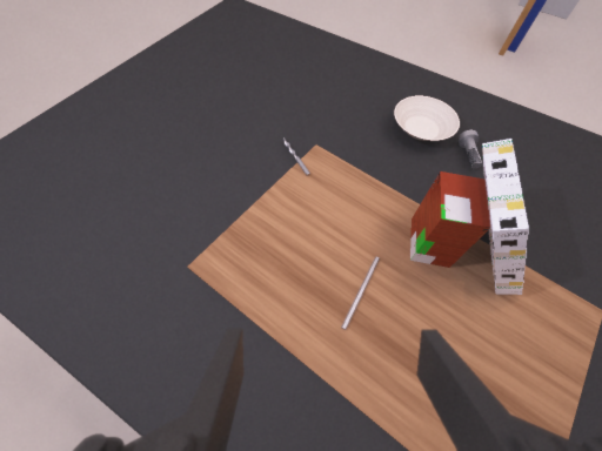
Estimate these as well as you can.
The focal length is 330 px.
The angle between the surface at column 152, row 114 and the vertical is 90°.
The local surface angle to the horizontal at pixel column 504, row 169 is 29°.
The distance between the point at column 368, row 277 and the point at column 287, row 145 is 7 inches.
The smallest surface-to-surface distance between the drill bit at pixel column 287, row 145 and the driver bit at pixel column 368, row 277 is 5 inches.
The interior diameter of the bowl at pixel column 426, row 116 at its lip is 3 inches.
